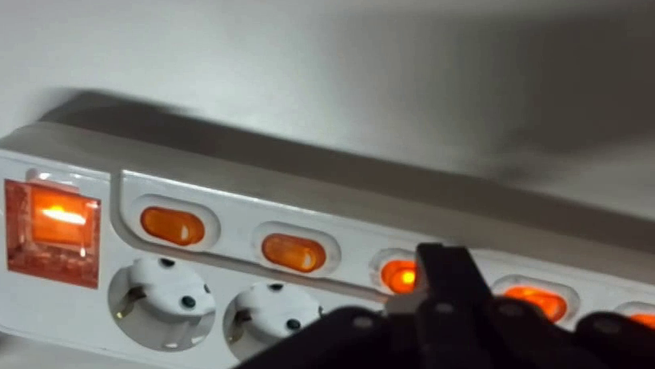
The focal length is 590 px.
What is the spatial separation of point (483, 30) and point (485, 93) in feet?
0.073

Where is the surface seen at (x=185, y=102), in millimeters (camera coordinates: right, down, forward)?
(-55, -32, 231)

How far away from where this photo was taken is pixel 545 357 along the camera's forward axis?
101 millimetres

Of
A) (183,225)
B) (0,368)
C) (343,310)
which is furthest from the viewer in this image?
(0,368)

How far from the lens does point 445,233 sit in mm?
205

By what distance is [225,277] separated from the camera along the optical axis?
214 millimetres

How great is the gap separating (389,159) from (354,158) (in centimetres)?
1.4

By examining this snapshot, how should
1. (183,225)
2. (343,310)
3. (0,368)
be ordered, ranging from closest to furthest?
1. (343,310)
2. (183,225)
3. (0,368)

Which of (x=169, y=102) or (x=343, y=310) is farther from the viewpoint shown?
(x=169, y=102)

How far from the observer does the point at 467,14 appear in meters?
0.210

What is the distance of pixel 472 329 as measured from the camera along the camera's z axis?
11.9 cm

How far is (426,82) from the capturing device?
0.220m

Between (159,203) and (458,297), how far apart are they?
0.118 meters

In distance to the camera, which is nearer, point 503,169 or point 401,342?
point 401,342

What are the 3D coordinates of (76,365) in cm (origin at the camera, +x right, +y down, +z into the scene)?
(-12.0, 8.7, 27.9)

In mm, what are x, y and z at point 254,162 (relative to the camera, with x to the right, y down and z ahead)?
(-29, -9, 236)

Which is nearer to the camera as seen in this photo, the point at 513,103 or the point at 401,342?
the point at 401,342

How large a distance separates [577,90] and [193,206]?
14.5 centimetres

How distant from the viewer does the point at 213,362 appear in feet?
0.748

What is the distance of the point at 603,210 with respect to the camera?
0.230 meters

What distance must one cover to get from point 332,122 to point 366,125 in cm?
1.3

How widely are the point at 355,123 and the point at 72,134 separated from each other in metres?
0.108

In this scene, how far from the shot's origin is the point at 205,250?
21.3 cm
